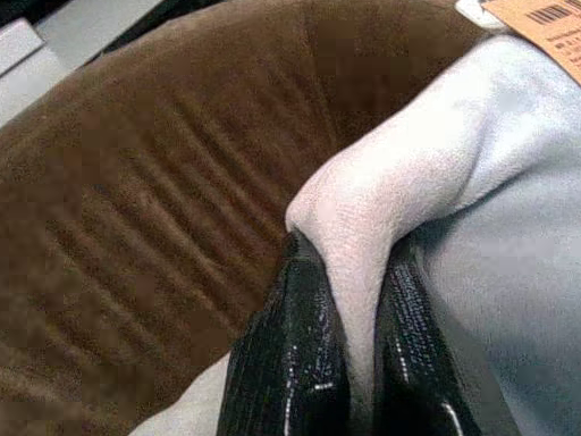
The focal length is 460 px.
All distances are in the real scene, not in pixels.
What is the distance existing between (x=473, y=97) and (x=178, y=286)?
0.430 meters

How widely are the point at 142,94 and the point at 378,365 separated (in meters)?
0.476

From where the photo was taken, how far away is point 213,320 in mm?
517

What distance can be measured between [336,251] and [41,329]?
0.468 meters

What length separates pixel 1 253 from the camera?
0.455 meters

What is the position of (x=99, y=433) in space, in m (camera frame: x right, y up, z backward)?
(-0.191, -0.214, -0.474)

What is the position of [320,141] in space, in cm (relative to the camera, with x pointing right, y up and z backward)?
(3.1, 8.0, -48.5)

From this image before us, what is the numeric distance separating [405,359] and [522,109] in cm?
8.0

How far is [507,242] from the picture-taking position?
9.8 cm

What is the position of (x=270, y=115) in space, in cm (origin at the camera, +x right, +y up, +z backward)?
(-2.1, 10.7, -48.2)

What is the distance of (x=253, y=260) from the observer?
514 millimetres

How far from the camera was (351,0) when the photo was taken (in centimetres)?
45.2

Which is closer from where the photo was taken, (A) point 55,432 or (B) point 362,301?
(B) point 362,301

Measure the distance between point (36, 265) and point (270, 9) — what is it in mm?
351

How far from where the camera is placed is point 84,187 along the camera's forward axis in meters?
0.475

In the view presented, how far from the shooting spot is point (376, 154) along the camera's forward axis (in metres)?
0.091

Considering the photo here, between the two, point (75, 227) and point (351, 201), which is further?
point (75, 227)

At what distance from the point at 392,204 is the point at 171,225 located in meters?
0.435

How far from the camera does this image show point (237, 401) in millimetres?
62

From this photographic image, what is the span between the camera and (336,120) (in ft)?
1.554
